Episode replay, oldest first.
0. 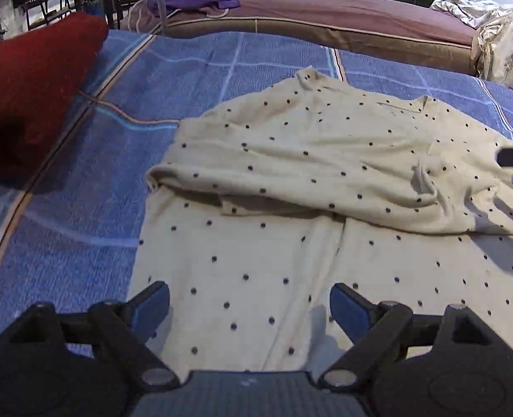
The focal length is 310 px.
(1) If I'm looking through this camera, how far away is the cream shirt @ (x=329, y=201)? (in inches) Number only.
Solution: 9.2
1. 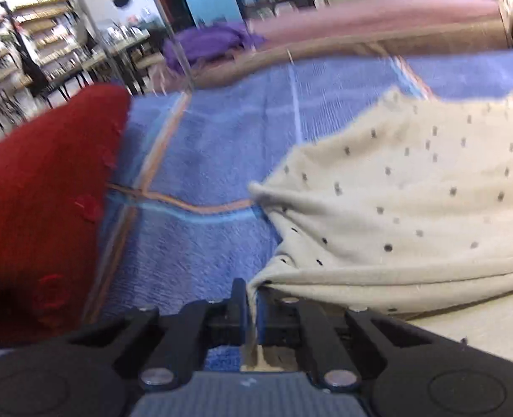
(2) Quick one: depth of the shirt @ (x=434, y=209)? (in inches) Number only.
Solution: 6.7
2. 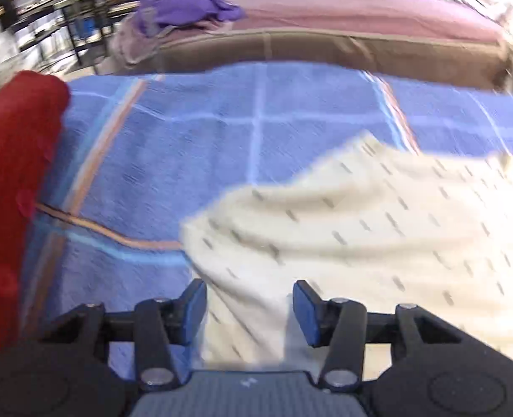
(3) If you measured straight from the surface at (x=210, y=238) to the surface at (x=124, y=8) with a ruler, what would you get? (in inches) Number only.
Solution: 131.9
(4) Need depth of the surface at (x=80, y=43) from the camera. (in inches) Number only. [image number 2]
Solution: 111.1
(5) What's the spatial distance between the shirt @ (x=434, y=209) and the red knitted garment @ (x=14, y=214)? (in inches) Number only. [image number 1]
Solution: 8.9
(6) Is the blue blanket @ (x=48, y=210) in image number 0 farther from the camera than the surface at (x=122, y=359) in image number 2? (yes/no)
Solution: yes
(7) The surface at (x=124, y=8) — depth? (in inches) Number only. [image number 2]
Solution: 98.4
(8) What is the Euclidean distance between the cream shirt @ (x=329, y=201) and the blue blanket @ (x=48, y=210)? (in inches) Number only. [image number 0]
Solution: 9.0
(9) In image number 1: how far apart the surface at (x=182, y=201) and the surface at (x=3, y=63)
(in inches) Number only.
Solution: 144.3
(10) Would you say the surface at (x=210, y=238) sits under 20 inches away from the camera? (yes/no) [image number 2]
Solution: yes
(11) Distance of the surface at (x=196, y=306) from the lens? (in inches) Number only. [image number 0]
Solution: 7.3
